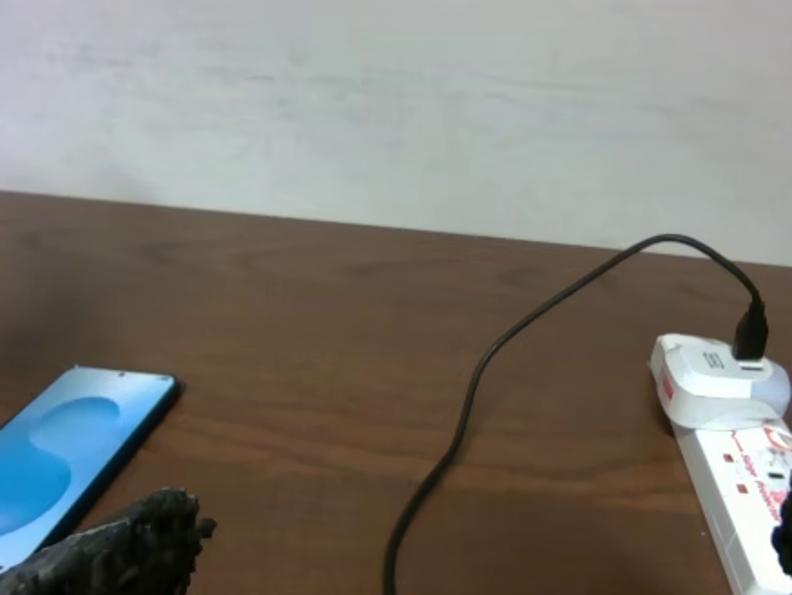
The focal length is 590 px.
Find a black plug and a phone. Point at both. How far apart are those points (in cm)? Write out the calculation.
Black plug: pixel (753, 329), depth: about 36.3 cm
Phone: pixel (11, 499), depth: about 27.9 cm
Difference in the image plane: about 40.4 cm
Depth difference = 36.3 - 27.9 = 8.4 cm
Total distance = sqrt(difference in the image plane^2 + depth difference^2) = sqrt(40.4^2 + 8.4^2) = 41.3 cm
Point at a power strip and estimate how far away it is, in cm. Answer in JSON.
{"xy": [724, 396], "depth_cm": 33.9}
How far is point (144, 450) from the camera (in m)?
0.327
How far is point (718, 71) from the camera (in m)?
0.534
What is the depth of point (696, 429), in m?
0.345
